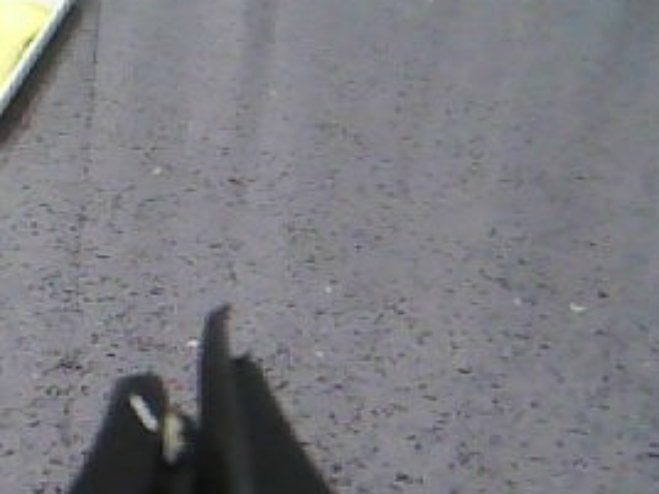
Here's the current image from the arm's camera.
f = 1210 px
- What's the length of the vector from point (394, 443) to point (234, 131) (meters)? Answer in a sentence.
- The real-world distance between point (394, 443) and point (234, 131) is approximately 0.194 meters.
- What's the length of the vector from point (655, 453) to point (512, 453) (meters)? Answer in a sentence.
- The real-world distance between point (655, 453) and point (512, 453) is approximately 0.036 meters.
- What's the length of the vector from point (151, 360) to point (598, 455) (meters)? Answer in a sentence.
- The real-world distance between point (151, 360) and point (598, 455) is approximately 0.110 meters.
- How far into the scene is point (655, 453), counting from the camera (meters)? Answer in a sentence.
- From where the picture was taken, point (655, 453) is about 0.311 meters away.
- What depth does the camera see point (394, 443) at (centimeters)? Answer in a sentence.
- In this image, the depth of point (394, 443) is roughly 29.8 centimeters.
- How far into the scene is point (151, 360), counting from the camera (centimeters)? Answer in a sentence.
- Point (151, 360) appears at a camera distance of 31.3 centimeters.
